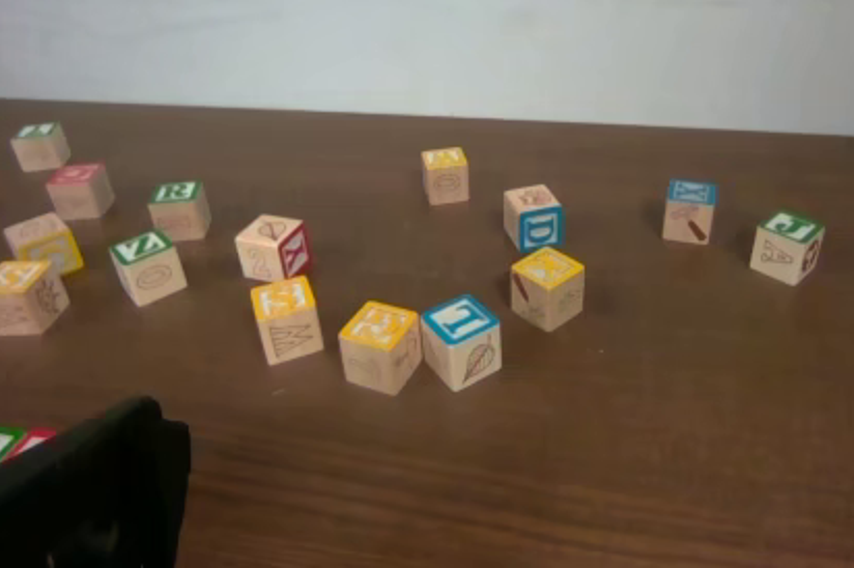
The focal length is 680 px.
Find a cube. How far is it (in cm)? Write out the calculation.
Position in the image: (459, 326)
Endpoints: (443, 305), (480, 377)
Apparent span = sqrt((480 - 443)^2 + (377 - 305)^2) = 81 px
True span ≈ 4.1 cm
Distance = focal length * true span / apparent span = 680 * 4.1 / 81 = 34.4 cm
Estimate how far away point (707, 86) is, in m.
0.60
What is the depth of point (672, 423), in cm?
31.6
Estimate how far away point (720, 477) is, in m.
0.29
